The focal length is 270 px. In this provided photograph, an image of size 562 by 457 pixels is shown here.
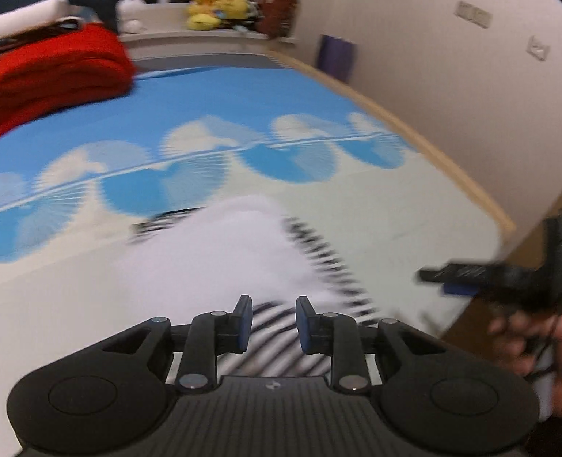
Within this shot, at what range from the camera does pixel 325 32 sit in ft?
3.83

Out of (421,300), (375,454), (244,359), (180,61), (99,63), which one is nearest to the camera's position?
(375,454)

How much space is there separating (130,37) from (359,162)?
1.16m

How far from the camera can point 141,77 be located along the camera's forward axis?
79.0 cm

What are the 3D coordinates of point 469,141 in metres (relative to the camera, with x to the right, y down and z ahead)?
(0.823, -0.385, 0.929)

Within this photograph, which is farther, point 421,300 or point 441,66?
point 441,66

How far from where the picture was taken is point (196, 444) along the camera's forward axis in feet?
0.12

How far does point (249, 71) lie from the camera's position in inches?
39.99

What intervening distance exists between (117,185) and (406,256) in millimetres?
533

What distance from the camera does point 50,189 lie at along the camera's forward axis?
370 mm

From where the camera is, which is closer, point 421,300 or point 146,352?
point 146,352

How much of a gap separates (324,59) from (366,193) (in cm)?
107.3

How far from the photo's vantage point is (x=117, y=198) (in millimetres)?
399

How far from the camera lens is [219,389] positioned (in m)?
0.06

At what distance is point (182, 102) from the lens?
688mm

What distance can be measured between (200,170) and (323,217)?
9.71 inches

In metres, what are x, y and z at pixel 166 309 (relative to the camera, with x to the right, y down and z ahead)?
(-0.131, 0.092, 0.282)
